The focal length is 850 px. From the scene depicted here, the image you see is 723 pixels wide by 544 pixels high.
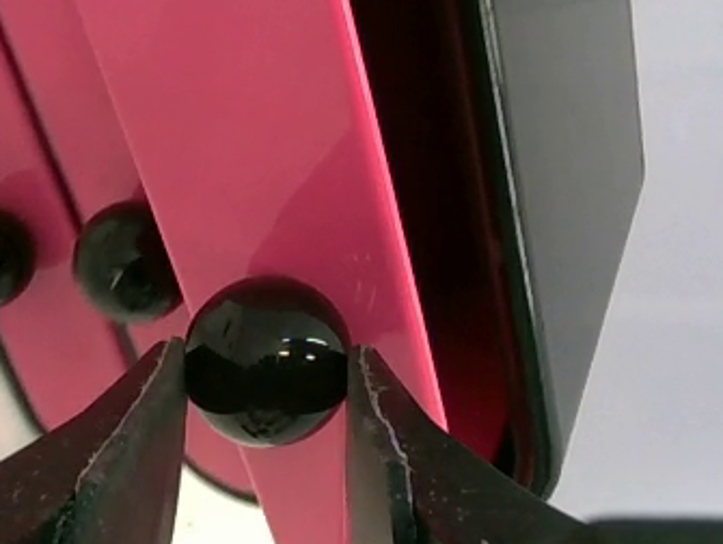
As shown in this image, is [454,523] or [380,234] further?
[380,234]

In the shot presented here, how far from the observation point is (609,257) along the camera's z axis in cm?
27.5

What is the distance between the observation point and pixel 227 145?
0.15 m

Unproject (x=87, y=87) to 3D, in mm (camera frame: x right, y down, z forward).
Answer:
(-67, -45, 201)

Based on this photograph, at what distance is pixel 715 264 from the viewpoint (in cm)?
55.3

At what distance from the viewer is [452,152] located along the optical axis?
179 millimetres

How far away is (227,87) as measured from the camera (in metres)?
0.14

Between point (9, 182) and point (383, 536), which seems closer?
point (383, 536)

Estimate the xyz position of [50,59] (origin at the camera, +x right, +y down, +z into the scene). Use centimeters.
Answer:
(-7.6, -5.2, 20.1)

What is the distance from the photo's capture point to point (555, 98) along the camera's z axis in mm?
212

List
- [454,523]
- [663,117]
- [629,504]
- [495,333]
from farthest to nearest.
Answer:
[663,117]
[629,504]
[495,333]
[454,523]

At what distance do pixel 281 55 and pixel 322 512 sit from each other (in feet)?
0.35

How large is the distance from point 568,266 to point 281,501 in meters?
0.10

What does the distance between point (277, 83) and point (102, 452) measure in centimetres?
7.3

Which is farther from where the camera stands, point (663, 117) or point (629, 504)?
point (663, 117)

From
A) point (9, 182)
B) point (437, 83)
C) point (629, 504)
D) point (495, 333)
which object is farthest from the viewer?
point (629, 504)

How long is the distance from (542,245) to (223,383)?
0.09 meters

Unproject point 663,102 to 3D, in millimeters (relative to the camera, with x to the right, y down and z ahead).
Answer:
(209, -118, 602)

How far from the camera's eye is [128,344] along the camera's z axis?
0.805 feet

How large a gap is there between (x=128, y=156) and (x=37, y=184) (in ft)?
0.12

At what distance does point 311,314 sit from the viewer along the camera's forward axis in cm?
14.9

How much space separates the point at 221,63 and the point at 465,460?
0.08 meters

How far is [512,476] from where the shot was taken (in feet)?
0.71
